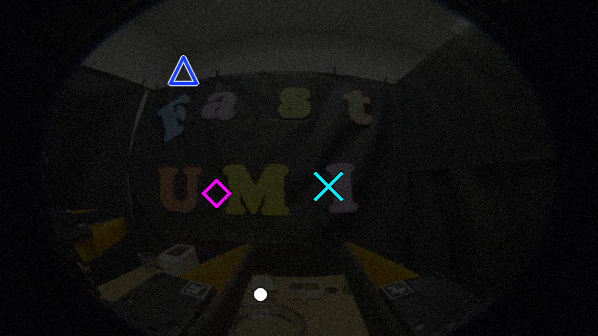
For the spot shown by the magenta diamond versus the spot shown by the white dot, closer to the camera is the spot shown by the white dot.
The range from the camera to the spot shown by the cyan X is 94.0 cm.
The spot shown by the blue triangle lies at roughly 96.8 cm from the camera.
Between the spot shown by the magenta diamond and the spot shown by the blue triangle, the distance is 118.7 cm.
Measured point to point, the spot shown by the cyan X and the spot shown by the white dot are 71.3 cm apart.
